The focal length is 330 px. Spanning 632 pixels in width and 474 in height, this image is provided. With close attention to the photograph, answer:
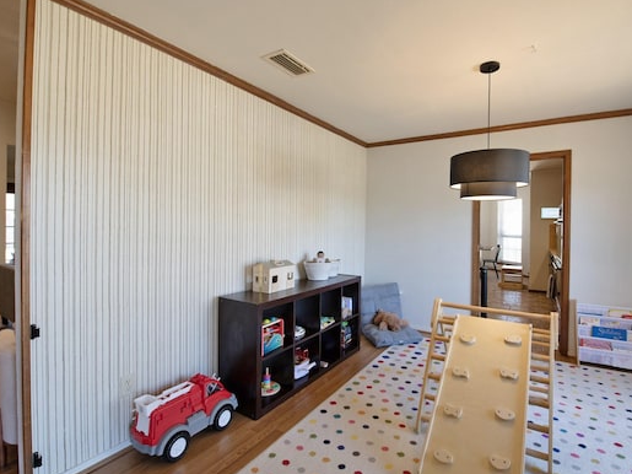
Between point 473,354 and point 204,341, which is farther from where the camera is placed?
point 204,341

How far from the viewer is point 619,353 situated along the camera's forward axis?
9.48ft

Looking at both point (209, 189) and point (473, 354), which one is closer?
point (473, 354)

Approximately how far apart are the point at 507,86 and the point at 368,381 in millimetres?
2780

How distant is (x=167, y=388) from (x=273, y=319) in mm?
826

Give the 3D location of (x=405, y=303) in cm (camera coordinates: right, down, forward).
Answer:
(122, 90, 430)

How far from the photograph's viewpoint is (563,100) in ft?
9.06

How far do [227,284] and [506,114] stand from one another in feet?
10.5

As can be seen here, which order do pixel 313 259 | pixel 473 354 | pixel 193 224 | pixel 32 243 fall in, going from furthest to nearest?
pixel 313 259 > pixel 193 224 > pixel 473 354 > pixel 32 243

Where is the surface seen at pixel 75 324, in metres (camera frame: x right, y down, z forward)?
(-1.27, 0.47, 1.88)

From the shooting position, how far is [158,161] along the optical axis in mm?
2235

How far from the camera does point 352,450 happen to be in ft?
6.56

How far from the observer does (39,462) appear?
177 centimetres

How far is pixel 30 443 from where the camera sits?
1736 millimetres

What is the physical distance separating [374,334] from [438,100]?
259 centimetres

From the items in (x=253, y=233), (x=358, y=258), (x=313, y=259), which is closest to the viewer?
(x=253, y=233)

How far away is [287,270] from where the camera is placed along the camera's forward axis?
9.57 ft

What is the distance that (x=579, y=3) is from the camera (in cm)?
154

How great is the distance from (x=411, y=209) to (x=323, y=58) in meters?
2.50

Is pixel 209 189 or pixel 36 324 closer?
pixel 36 324

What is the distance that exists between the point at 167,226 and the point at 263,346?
110cm

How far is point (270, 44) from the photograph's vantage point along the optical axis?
215 cm

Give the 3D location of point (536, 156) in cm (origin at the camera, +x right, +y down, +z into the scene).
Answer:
(245, -89, 338)
